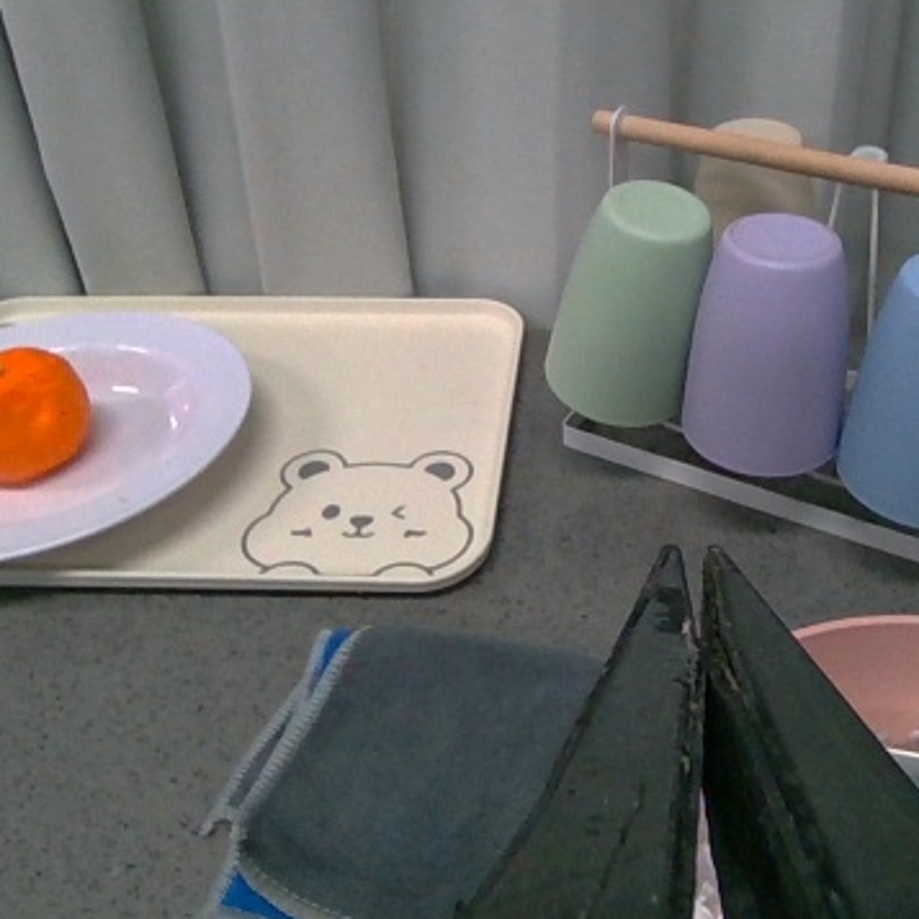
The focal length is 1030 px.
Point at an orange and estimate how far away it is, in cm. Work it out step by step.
Pixel: (9, 413)
Opposite edges: (10, 348), (10, 482)
Apparent size = 482 − 348 = 134 px
Actual size ≈ 7.2 cm
Distance from the camera = focal length × actual size / apparent size = 1030 × 7.2 / 134 = 55.3 cm
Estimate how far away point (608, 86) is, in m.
0.615
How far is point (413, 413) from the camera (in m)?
0.622
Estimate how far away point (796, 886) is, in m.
0.065
